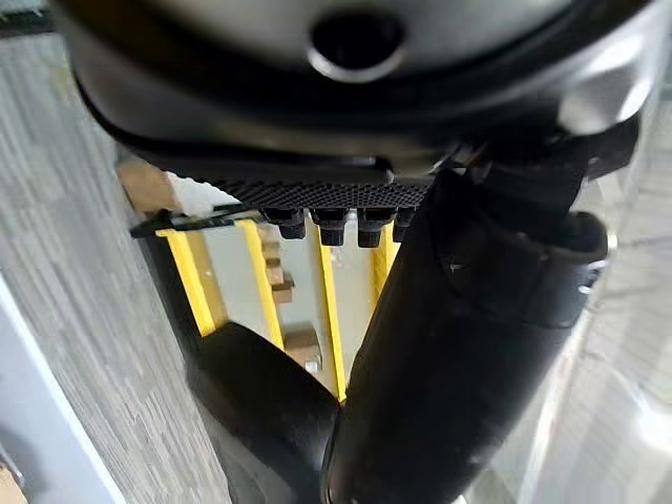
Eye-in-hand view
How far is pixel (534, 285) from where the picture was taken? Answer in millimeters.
60 mm
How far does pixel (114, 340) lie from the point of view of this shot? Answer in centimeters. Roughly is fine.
111 cm
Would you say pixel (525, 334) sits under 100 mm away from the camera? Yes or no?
Yes
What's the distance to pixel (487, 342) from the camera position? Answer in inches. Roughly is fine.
3 in
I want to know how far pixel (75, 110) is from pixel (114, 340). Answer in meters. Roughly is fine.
0.78 m
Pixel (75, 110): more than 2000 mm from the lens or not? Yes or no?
No
